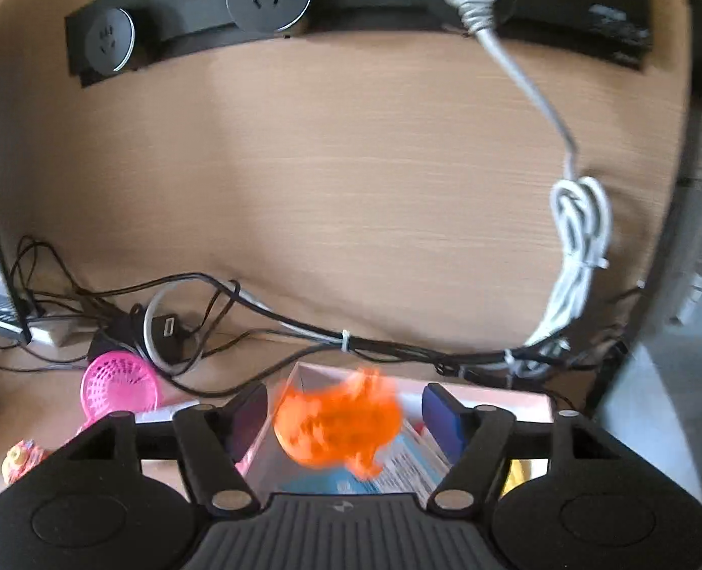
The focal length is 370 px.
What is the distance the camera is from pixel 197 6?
0.221 m

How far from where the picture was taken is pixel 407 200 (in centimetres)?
30.7

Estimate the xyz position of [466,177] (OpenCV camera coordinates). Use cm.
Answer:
(9.2, -8.6, 28.6)

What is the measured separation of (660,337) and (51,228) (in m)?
0.675

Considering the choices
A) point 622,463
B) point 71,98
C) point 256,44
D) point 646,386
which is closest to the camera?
point 622,463

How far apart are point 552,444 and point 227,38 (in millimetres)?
324

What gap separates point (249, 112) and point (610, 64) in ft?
0.979

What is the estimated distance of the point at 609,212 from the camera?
23.3 centimetres

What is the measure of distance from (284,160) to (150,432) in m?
0.273

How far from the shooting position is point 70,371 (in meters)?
0.323

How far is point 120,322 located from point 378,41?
0.361 metres

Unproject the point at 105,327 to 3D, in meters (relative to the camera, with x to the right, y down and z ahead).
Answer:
(-0.265, 0.045, 0.347)

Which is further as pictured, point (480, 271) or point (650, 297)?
point (480, 271)

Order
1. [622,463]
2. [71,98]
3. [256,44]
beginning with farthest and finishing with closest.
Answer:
[71,98] → [256,44] → [622,463]

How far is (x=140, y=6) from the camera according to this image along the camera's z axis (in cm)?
22.1

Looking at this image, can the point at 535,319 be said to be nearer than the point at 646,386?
No

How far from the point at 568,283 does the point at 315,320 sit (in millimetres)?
246

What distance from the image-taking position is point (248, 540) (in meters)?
0.045

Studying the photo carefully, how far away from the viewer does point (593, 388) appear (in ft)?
0.913

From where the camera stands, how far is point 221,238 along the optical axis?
1.186ft

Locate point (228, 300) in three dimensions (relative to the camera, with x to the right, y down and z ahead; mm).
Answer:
(-131, 16, 391)

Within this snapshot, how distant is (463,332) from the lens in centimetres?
35.6

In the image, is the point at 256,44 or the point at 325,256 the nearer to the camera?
the point at 256,44
